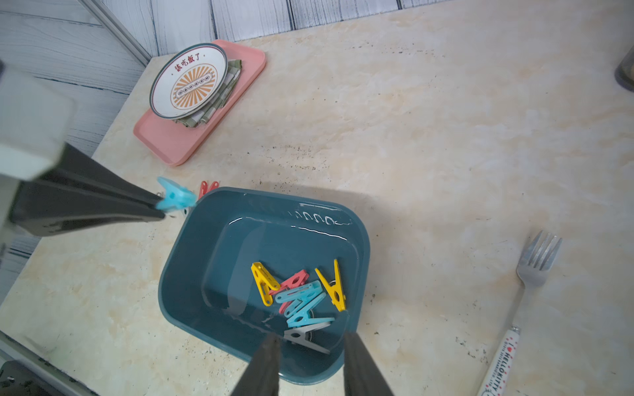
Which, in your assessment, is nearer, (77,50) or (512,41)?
(512,41)

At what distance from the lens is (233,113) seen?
1.477 ft

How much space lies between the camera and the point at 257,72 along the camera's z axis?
46.2 cm

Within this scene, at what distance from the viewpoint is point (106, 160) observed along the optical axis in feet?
1.72

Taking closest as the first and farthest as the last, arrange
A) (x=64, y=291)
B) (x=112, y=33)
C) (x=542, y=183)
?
(x=542, y=183) < (x=64, y=291) < (x=112, y=33)

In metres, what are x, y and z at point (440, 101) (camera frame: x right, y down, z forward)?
(0.187, -0.145, 0.323)

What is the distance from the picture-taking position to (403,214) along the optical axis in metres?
0.28

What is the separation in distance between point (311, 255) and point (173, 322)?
0.17 meters

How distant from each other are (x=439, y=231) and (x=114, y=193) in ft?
1.00

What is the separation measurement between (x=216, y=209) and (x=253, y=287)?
0.11 metres

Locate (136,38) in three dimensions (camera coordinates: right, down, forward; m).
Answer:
(-0.526, -0.473, 0.661)

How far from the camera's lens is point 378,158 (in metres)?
0.32

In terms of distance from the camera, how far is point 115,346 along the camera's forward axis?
0.33 meters

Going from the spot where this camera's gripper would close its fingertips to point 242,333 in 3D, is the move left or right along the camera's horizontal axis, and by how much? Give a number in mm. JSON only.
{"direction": "left", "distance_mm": 84}

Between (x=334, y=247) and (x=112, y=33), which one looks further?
(x=112, y=33)

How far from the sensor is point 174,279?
0.921ft

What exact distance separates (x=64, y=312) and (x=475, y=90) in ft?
2.44

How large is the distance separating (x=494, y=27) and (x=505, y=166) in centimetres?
23.5

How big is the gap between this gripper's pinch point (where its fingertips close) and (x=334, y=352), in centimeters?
17.0

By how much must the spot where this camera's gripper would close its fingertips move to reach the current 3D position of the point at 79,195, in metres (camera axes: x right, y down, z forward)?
(-0.141, -0.058, 0.038)

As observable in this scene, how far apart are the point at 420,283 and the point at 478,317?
0.06 m

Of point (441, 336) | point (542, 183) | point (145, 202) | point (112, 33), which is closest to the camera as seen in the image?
point (145, 202)

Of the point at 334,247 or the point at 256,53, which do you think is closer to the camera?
the point at 334,247

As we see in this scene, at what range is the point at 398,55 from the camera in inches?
14.97

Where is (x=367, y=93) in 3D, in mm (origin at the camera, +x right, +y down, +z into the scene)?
(90, -178, 369)

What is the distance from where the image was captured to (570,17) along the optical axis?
314mm

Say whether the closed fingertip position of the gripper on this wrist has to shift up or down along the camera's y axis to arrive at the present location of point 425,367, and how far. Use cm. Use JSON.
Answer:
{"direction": "down", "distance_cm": 9.6}
